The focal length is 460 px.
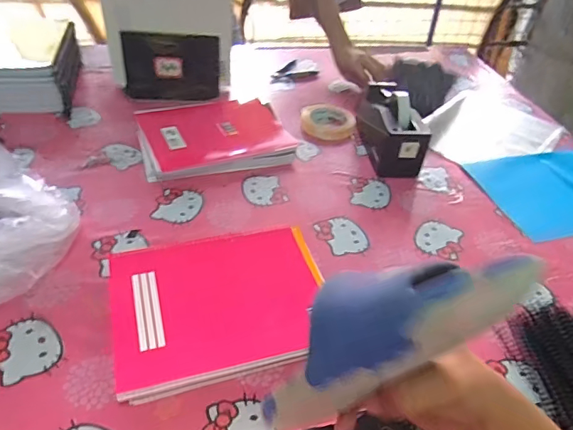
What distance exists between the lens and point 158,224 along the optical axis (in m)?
0.690

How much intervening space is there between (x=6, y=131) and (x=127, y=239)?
0.378 m

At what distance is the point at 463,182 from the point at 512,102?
42.0 centimetres

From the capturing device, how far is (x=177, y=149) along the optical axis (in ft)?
2.650

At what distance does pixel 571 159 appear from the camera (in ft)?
3.013

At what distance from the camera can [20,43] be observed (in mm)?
1623

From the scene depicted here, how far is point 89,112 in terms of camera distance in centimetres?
90.7

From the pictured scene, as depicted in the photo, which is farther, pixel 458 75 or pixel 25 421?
pixel 458 75

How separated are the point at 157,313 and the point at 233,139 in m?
0.412

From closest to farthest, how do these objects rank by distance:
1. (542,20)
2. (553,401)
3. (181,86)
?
(553,401) < (181,86) < (542,20)

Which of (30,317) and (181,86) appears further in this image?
(181,86)

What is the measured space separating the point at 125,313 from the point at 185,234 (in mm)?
169

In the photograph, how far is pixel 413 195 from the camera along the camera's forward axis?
80.1 cm

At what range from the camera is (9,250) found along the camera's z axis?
21.84 inches

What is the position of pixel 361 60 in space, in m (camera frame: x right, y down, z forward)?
(0.176, -0.360, 1.083)

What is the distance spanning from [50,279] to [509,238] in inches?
26.39

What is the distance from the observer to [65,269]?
610 millimetres

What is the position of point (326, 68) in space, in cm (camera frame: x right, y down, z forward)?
(9.9, -36.1, 114.3)

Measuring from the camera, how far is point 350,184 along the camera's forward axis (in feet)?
2.654

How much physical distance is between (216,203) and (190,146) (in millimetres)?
146

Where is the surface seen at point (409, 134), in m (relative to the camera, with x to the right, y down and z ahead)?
(0.210, -0.137, 0.791)

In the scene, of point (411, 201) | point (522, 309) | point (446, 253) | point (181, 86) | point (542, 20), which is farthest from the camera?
point (542, 20)

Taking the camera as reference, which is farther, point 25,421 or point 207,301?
point 207,301
